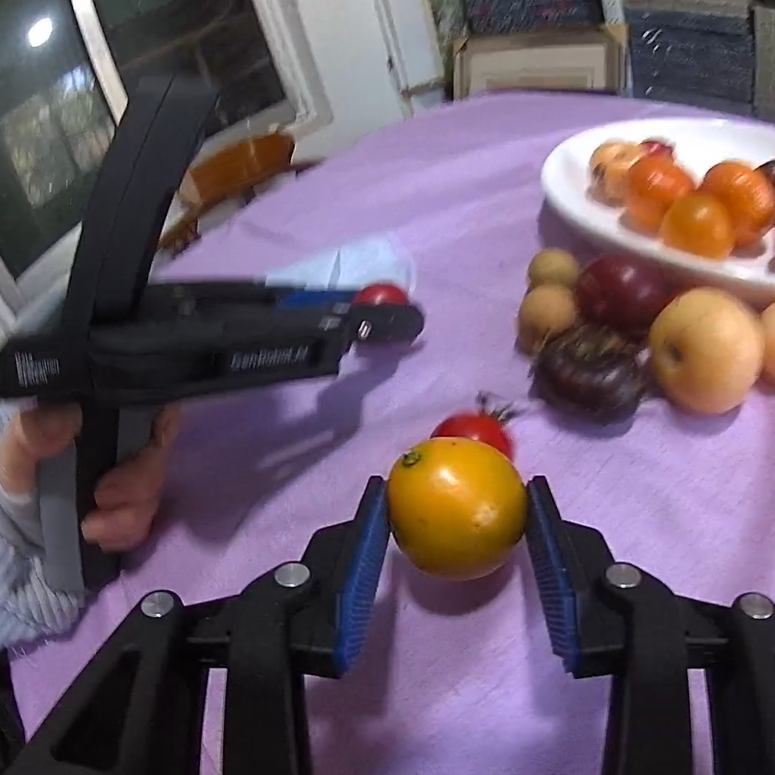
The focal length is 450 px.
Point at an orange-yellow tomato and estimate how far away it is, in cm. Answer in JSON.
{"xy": [456, 519], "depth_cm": 10.5}
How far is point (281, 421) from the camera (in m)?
0.211
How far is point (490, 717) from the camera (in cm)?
10.3
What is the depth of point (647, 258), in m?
0.185
